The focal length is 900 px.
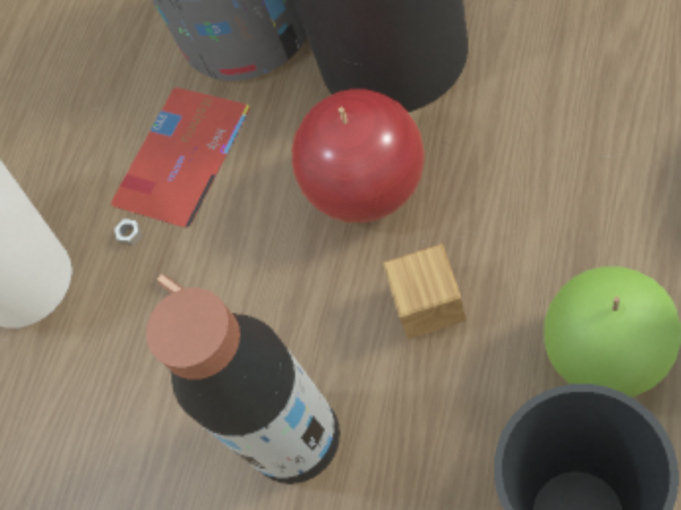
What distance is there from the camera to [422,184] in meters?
0.493

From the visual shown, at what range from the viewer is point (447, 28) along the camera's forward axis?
1.572ft

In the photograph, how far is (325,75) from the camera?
1.694ft

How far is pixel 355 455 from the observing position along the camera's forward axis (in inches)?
17.04

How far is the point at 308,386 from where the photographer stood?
0.384 m

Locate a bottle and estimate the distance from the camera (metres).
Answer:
(243,386), 0.333 metres

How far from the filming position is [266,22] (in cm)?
51.2

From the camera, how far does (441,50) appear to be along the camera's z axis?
0.487 m

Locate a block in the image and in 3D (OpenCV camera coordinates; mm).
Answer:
[424, 292], at (40, 18, 430)
